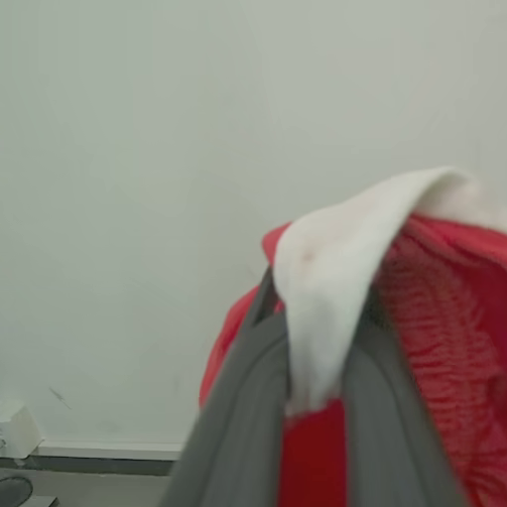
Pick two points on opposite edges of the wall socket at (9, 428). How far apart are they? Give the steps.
Real size ≈ 11.6 cm
Edges: (0, 403), (22, 460)
Size in the image = sqrt((22 - 0)^2 + (460 - 403)^2) = 61 px
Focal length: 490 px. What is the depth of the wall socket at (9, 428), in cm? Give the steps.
Distance from the camera = focal length * real size / size in the image = 490 * 11.6 / 61 = 93.2 cm
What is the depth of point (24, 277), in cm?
80.3
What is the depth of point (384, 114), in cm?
54.2
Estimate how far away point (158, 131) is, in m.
0.630
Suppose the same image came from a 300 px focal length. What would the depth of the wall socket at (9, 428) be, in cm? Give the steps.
Distance from the camera = focal length * real size / size in the image = 300 * 11.6 / 61 = 57.0 cm
